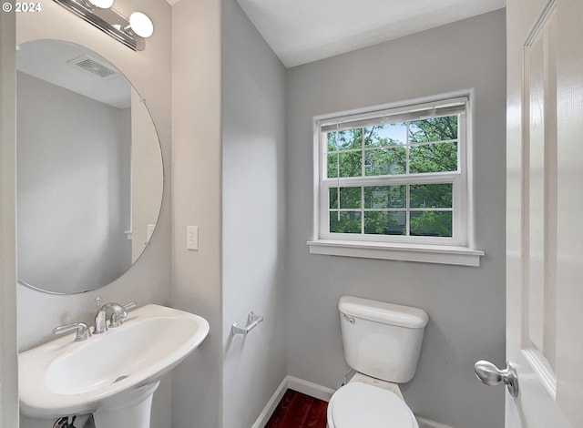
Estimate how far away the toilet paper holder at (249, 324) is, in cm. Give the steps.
Opposite edges: (231, 335), (261, 315)
Physical span ~ 18.6 cm
Span in the image = sqrt((261 - 231)**2 + (335 - 315)**2) = 36 px
Focal length ~ 240 px
Depth = focal length * physical span / span in the image = 240 * 18.6 / 36 = 124.0 cm
